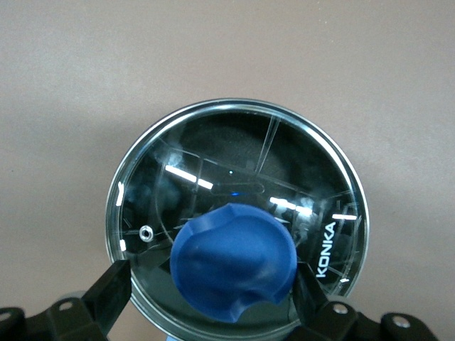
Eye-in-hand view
Where does the lid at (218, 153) lie, in centimetres, relative to the point between the gripper's closed fingertips? Use camera axes x right, y forward, z up.
(0.3, 3.1, 7.7)
What move, in centimetres along the camera axes (x right, y forward, z up), would bring the gripper's fingertips exactly to the blue knob?
(1.3, -3.4, 2.3)
